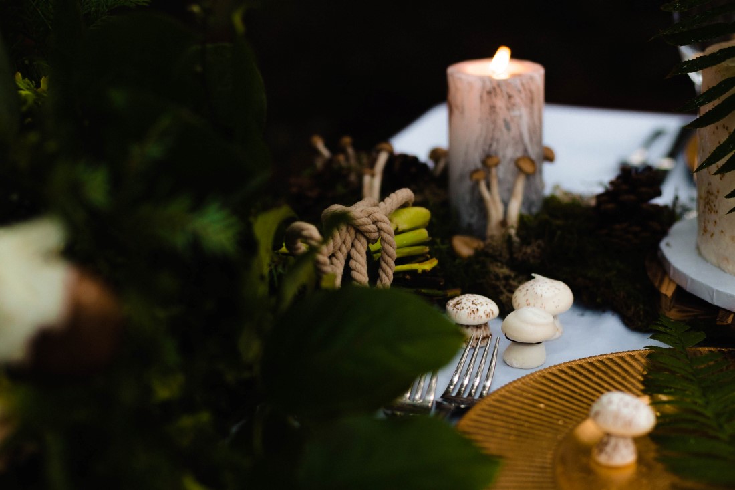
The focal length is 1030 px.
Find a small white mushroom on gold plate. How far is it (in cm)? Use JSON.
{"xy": [620, 426], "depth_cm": 50.8}
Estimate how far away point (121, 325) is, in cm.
44.7
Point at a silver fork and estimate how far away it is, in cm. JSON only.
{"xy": [466, 374], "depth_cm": 60.5}
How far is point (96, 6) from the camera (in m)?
0.607
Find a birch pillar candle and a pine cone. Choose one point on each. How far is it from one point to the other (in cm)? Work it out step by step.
Birch pillar candle: pixel (494, 133), depth ≈ 76.6 cm
Pine cone: pixel (632, 210), depth ≈ 71.7 cm
Gap across the image ≈ 10.8 cm
Depth gap = 76.6 − 71.7 = 4.9 cm
Total distance = √(gap across the image² + depth gap²) = √(10.8² + 4.9²) = 11.9 cm
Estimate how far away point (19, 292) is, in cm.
42.7
